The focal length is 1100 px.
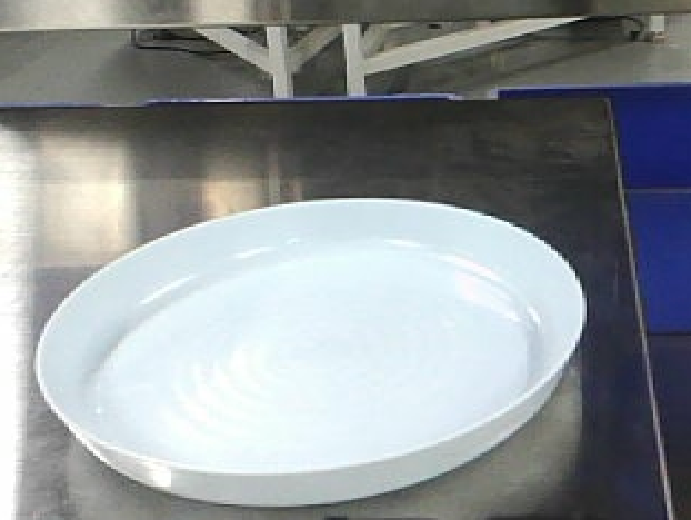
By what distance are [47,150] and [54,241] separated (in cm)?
11.9

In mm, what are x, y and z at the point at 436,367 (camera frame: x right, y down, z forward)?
(31, 37, 373)

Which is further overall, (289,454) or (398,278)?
(398,278)

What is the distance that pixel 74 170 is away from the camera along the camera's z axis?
0.575m

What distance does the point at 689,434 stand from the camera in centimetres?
102.4

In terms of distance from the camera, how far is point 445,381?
1.195 feet

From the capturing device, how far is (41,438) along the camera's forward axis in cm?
36.4

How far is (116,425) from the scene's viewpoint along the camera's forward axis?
360 mm

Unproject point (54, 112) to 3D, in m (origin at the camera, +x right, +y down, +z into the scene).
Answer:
(-0.166, -0.085, 0.660)

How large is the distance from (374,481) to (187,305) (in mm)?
143

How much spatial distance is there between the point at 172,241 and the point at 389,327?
0.321 feet

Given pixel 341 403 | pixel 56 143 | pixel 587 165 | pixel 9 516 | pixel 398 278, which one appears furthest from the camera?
pixel 56 143

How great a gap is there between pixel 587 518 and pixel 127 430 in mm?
149

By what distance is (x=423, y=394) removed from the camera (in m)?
0.359

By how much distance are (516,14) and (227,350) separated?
0.939 ft

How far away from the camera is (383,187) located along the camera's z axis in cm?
51.9

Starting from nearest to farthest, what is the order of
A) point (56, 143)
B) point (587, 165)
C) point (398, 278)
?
point (398, 278)
point (587, 165)
point (56, 143)

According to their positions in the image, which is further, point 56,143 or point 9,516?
point 56,143

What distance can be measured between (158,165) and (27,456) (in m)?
0.241

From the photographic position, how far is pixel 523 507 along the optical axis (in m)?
0.308

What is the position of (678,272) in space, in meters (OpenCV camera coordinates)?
(0.351, 0.012, 1.134)

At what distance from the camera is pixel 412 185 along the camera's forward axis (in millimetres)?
519
